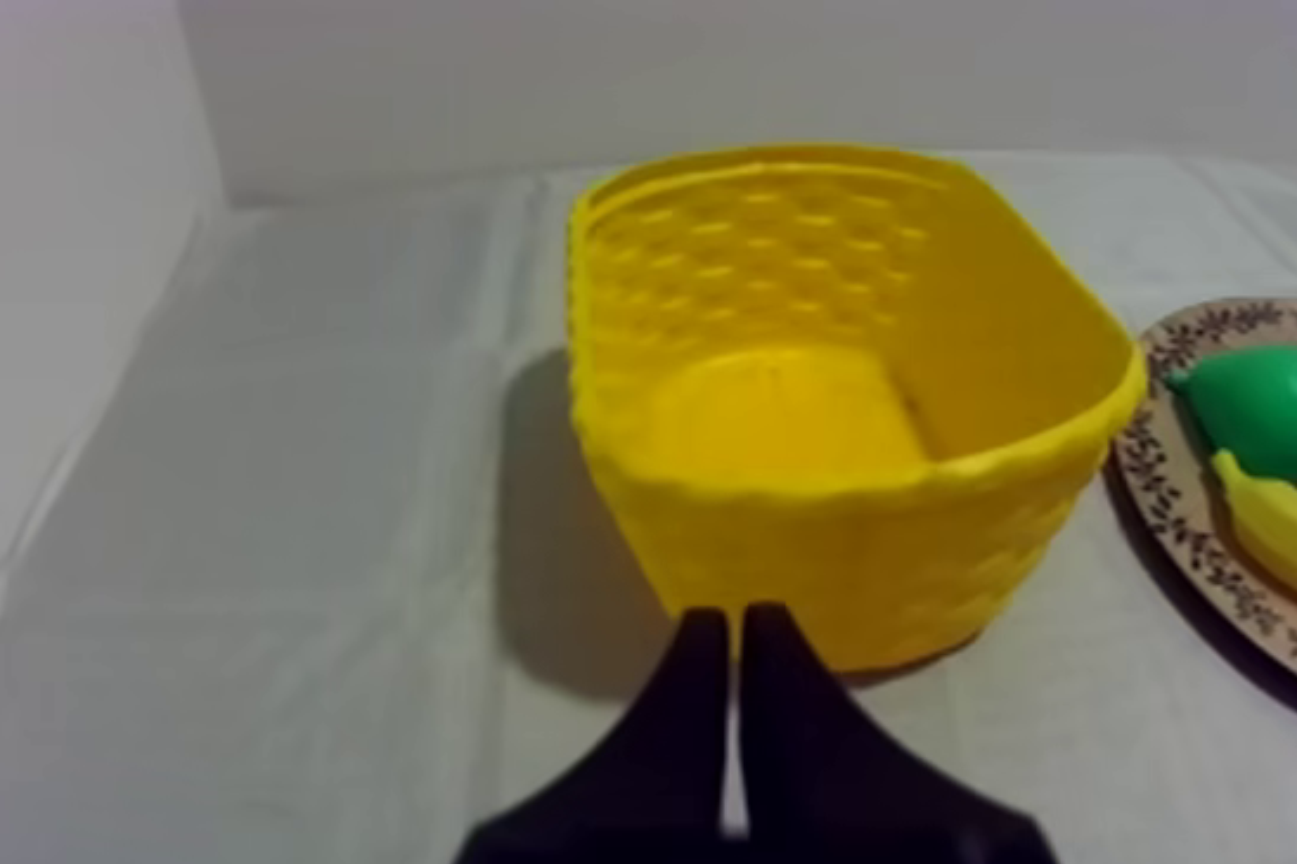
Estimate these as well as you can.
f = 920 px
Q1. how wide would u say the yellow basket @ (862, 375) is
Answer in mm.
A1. I'd put it at 173mm.

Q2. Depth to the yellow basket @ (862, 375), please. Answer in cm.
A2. That's 46.3cm.

